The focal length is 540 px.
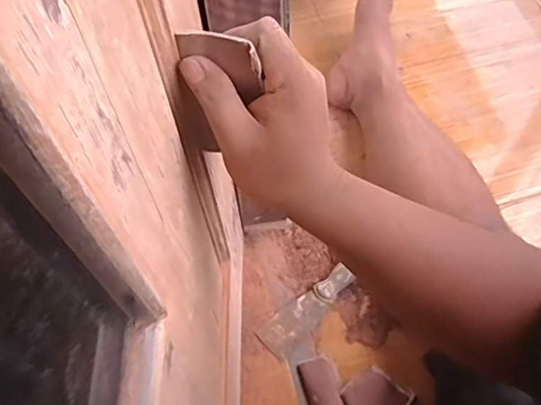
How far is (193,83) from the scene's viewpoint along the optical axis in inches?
12.91

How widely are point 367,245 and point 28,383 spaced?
25.1cm

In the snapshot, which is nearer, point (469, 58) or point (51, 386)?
point (51, 386)

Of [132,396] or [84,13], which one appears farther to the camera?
[132,396]

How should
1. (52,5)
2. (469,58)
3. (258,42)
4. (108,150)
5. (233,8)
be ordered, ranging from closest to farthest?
(52,5), (108,150), (258,42), (233,8), (469,58)

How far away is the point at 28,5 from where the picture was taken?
0.149m

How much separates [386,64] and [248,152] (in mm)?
547

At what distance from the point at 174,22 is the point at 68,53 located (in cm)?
15.4

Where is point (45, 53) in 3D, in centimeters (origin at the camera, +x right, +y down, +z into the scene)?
(-6.5, -4.3, 15.8)

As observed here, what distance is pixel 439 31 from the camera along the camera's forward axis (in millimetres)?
938

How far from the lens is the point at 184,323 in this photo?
0.351m

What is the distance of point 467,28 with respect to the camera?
94.6 cm

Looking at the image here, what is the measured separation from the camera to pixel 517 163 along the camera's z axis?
810 millimetres

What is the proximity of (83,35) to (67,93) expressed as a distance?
0.027 metres

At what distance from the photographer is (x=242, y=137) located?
0.321 metres

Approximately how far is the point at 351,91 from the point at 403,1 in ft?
0.934

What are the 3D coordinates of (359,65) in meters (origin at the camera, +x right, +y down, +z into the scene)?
(0.135, -0.208, 0.807)

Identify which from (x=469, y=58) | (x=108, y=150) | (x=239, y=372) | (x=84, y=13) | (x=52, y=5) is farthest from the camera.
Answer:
(x=469, y=58)

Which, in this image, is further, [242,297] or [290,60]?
[242,297]

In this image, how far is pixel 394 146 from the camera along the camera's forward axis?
72.5cm

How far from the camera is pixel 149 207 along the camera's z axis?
0.271 m

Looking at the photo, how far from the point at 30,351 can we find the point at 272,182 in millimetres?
194

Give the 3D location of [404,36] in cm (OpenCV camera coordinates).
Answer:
(23.6, -29.3, 93.7)
